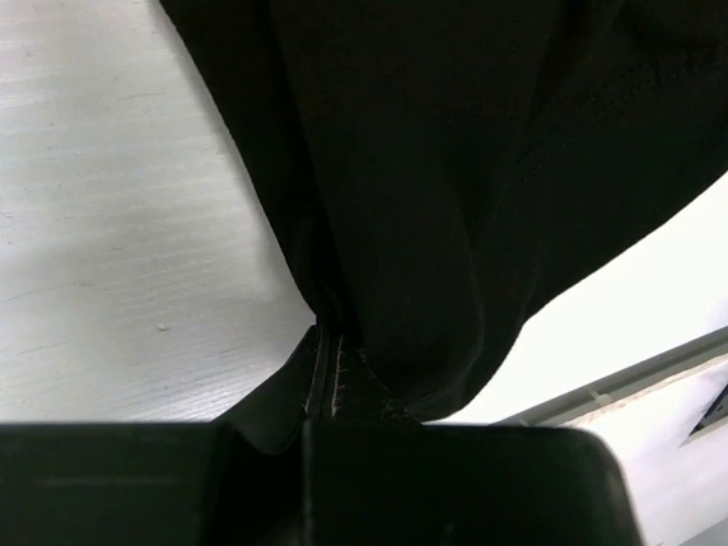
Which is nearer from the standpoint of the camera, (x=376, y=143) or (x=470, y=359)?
(x=376, y=143)

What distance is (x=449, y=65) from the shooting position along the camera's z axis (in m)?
0.131

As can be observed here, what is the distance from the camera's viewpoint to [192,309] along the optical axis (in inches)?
5.91

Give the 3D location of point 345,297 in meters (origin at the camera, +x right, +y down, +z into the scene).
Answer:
(-0.006, 0.007, 0.153)

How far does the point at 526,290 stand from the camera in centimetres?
20.2

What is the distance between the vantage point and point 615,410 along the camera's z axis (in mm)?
340

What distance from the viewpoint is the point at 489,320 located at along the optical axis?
0.199 meters

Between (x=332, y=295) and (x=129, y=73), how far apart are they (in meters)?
0.079

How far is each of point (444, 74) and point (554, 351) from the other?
178 mm

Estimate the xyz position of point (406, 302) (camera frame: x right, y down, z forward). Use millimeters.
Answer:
(13, 9, 157)

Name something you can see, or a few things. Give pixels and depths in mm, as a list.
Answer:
- clothing [463, 164]: 152 mm
- rail [667, 368]: 345 mm

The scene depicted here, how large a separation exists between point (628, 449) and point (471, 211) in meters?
0.338

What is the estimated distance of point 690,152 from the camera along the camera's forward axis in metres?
0.198

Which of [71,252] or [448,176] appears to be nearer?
[71,252]

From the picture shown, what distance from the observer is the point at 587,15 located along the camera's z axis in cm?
14.0

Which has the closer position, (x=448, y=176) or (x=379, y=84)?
(x=379, y=84)

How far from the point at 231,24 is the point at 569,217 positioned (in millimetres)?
141

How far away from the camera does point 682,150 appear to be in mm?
196
